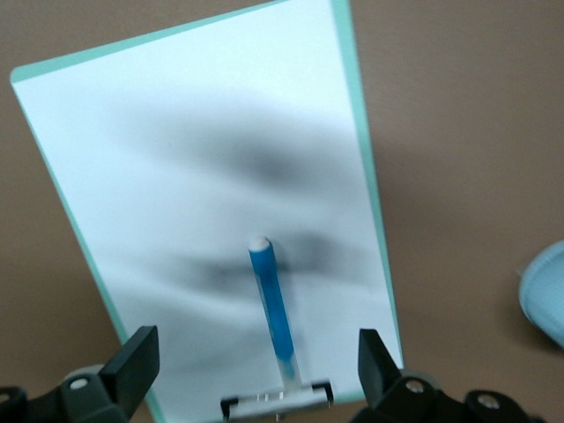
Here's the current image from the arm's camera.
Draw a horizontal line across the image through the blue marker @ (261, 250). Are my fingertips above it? No.
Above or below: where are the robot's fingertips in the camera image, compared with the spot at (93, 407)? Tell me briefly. In the camera image, the robot's fingertips are above the spot at (93, 407).
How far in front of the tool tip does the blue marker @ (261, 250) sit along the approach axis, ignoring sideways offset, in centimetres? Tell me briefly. Roughly 8.1 centimeters.
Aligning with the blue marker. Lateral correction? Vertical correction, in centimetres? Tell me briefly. It needs 0.5 centimeters left and 2.4 centimeters up.
